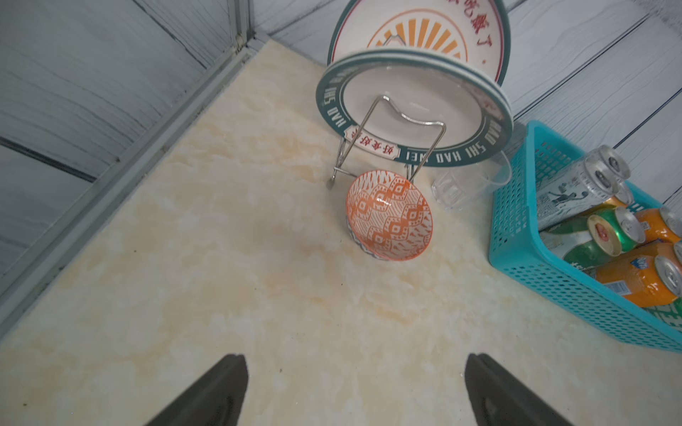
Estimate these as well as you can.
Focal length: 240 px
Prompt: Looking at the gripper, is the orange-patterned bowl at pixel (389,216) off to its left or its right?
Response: right

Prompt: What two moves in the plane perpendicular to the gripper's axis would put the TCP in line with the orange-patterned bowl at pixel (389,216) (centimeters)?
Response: right 5.7 cm, down 5.4 cm

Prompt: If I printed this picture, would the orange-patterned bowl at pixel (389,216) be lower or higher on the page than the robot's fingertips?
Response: higher

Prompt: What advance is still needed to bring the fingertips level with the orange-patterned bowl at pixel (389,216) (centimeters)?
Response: roughly 24.4 cm

